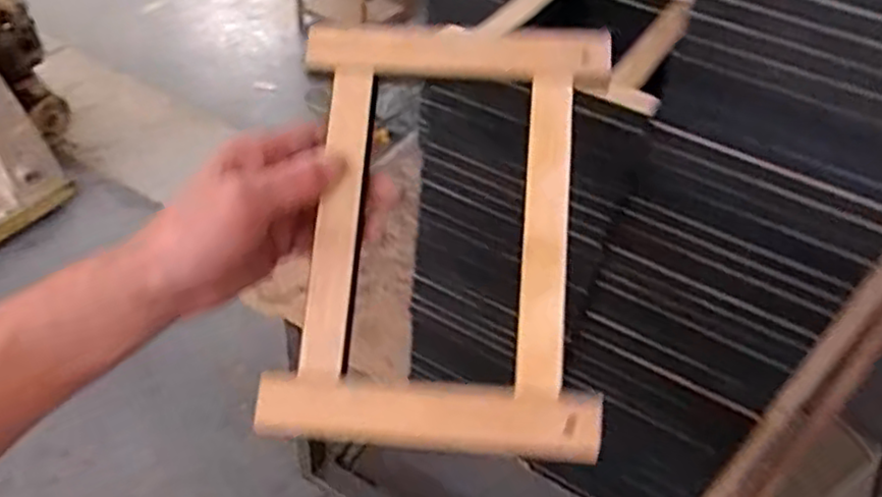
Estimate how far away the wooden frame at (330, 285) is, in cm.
41.2
